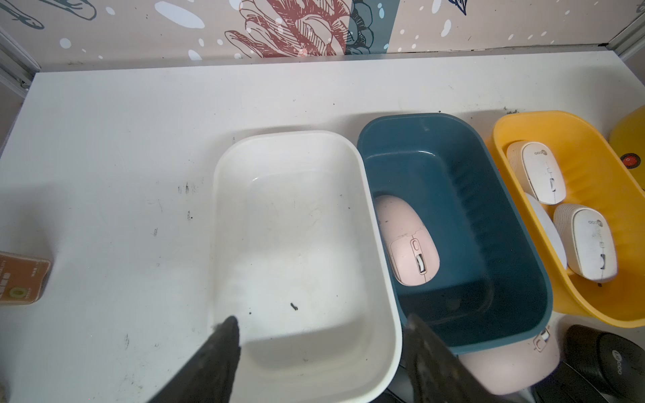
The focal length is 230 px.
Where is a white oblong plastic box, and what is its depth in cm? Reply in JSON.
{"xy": [303, 284], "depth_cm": 26.3}
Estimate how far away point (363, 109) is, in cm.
37.8
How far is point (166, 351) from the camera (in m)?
0.232
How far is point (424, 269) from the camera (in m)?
0.249
